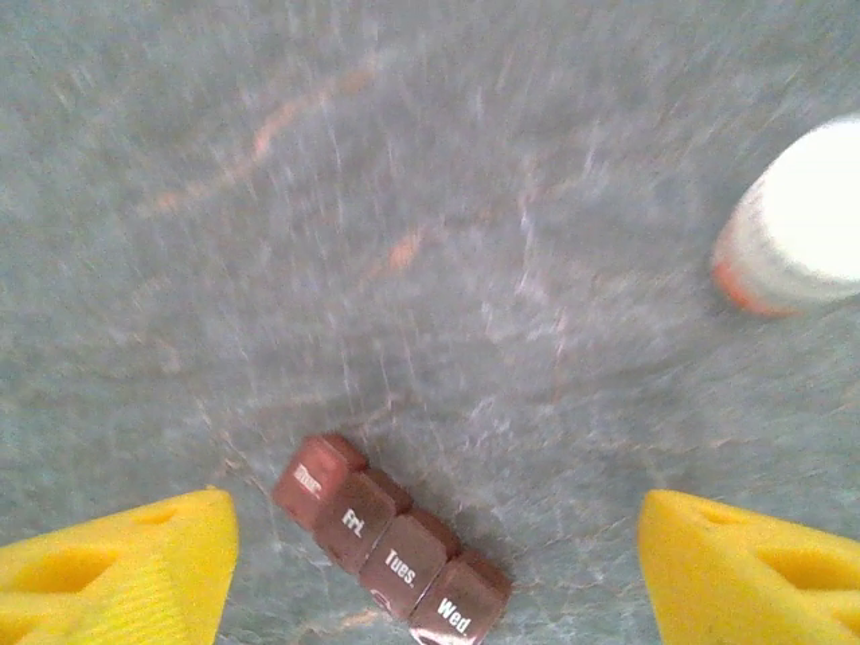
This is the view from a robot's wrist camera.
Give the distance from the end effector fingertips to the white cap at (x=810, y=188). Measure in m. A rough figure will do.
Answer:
0.12 metres.
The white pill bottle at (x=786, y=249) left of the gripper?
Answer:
No.
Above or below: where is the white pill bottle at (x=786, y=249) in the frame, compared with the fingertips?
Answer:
Above.
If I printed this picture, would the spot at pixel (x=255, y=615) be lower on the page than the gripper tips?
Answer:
Yes.
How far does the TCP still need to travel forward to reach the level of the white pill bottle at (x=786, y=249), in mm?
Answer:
58 millimetres.
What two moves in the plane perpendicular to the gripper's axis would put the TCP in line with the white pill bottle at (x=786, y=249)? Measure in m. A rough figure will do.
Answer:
0.09 metres to the right; 0.03 metres up.
